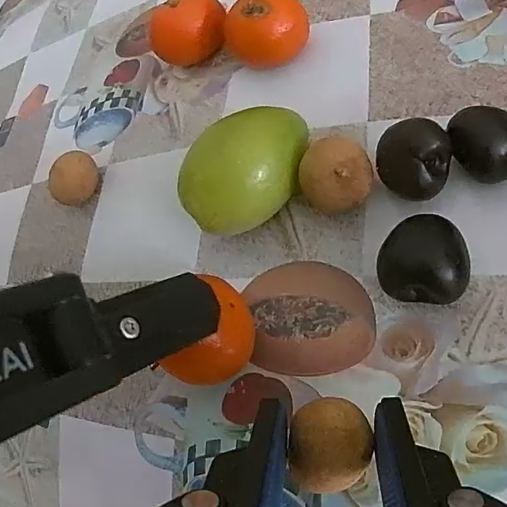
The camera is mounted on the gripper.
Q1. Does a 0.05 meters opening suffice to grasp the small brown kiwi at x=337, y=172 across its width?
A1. Yes

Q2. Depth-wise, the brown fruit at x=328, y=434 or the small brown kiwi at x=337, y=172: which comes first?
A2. The brown fruit

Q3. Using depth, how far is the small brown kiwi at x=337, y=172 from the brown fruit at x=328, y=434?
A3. 0.08 meters

